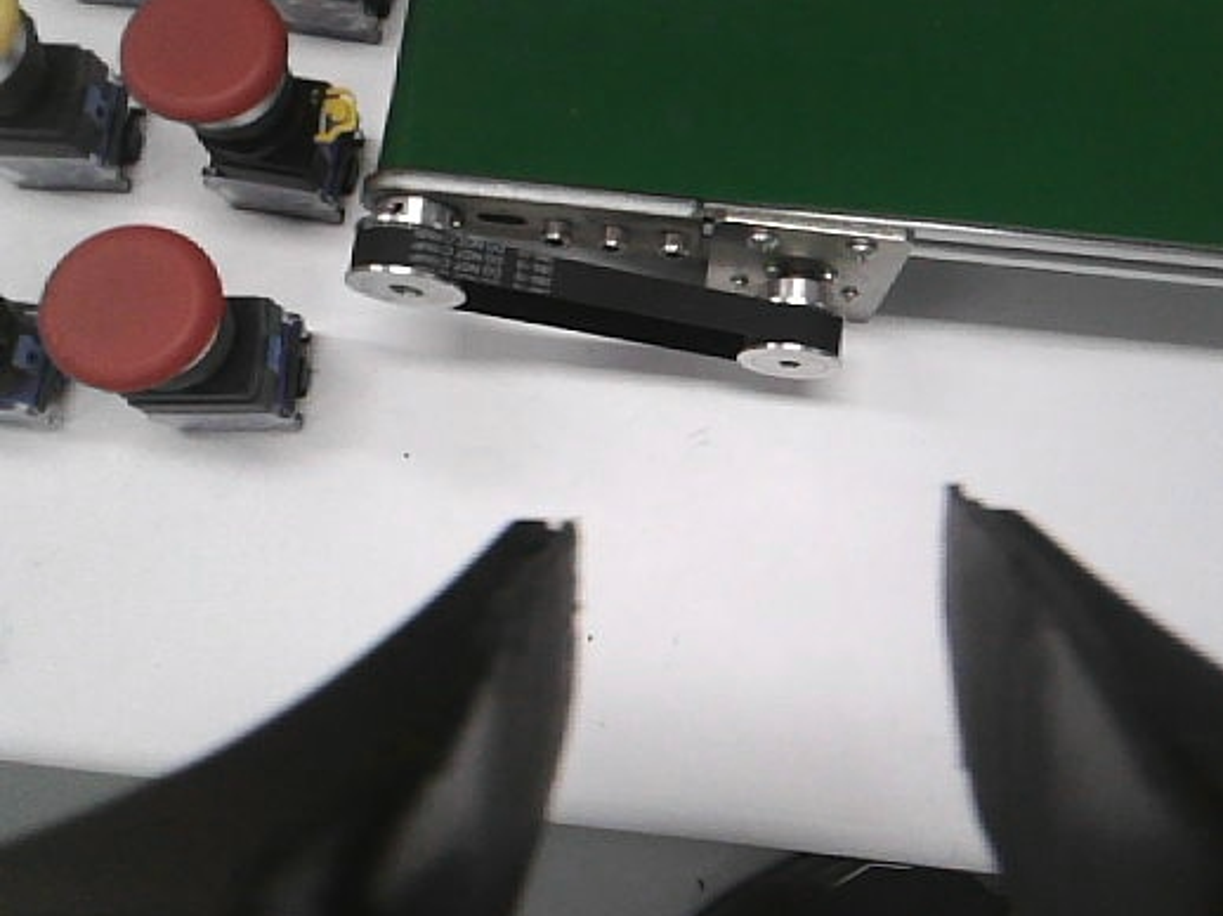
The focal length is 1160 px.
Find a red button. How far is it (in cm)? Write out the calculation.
Pixel: (133, 303)
Endpoints: (131, 227), (131, 390)
Span in pixels = 390 - 227 = 163 px
Real span ≈ 3.6 cm
Distance = focal length * real span / span in pixels = 1160 * 3.6 / 163 = 25.6 cm
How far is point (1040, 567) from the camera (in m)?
0.103
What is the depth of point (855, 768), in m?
0.305
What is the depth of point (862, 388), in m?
0.334
